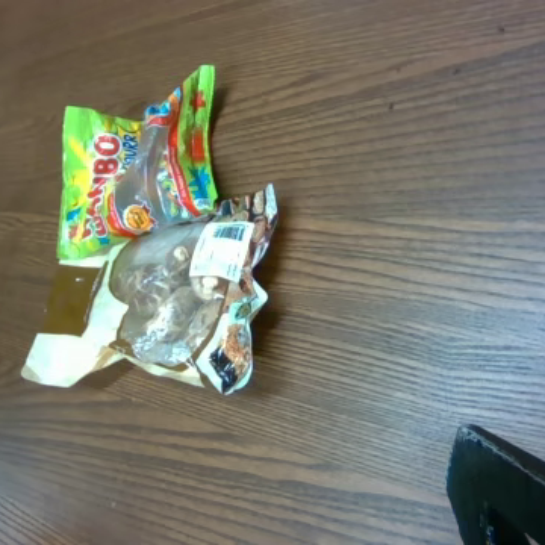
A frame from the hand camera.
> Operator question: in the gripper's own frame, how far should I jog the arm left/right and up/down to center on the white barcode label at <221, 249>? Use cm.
right 0.8cm, down 6.2cm
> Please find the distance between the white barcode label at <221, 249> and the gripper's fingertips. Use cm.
26.4cm
